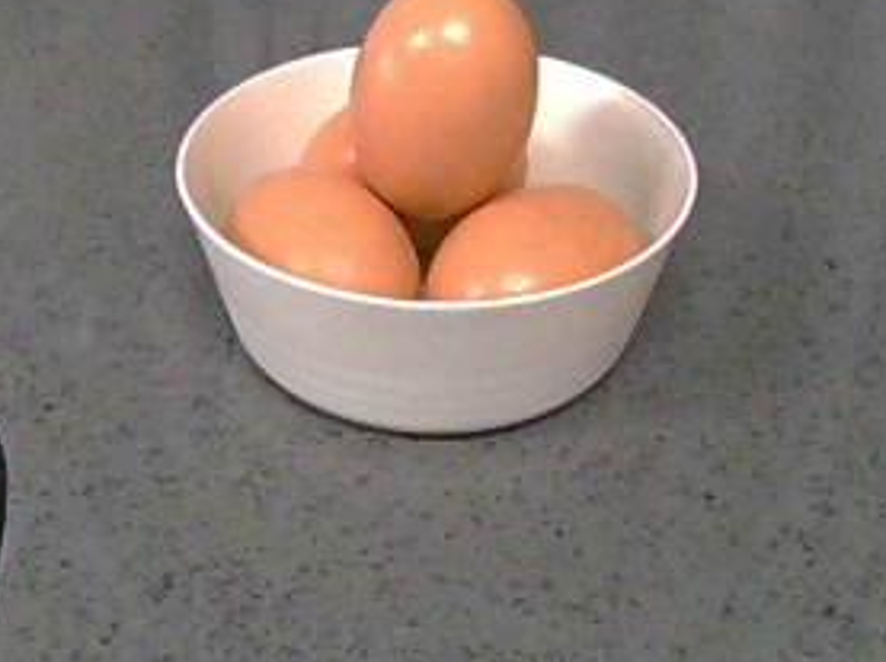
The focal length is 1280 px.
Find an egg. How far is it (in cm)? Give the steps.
Pixel: (446, 59)
Opposite edges: (350, 94), (535, 94)
Span in the image = 535 - 350 = 185 px
True span ≈ 4.1 cm
Distance from the camera = focal length · true span / span in the image = 1280 · 4.1 / 185 = 28.4 cm
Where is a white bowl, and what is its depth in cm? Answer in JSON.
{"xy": [417, 369], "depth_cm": 25.7}
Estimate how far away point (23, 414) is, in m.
0.285
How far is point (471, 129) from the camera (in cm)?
27.5
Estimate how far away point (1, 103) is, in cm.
41.3
